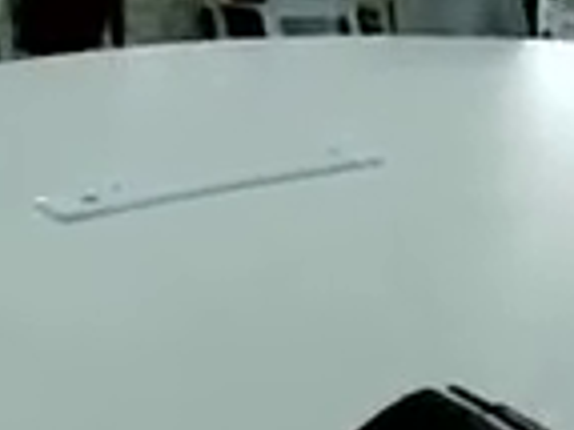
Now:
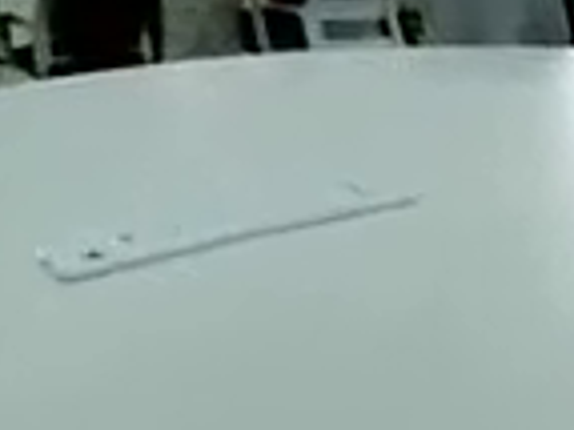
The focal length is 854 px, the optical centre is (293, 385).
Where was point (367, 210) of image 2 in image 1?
[339, 167]
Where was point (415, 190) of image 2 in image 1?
[383, 151]
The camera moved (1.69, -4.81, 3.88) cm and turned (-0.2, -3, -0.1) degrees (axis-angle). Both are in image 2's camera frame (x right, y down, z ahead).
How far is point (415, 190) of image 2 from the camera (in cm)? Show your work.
Same point in image 1: (383, 151)
Lens distortion: too large to triangulate
Estimated depth ~ 67.3 cm
